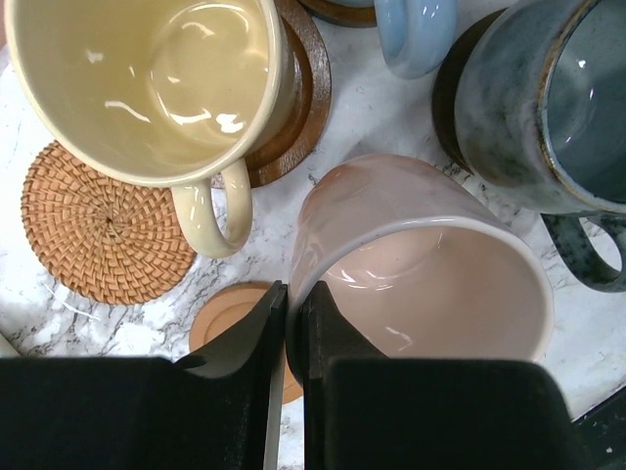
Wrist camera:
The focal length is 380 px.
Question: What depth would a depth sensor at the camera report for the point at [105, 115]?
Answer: 14.3 cm

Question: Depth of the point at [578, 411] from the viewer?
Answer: 26.5 cm

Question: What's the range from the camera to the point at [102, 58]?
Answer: 14.9 cm

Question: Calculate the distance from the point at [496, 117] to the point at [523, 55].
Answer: 2.2 cm

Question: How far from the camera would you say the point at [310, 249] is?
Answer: 12.6 cm

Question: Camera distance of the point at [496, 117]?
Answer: 14.2 cm

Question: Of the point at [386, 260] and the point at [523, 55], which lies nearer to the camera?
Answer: The point at [523, 55]

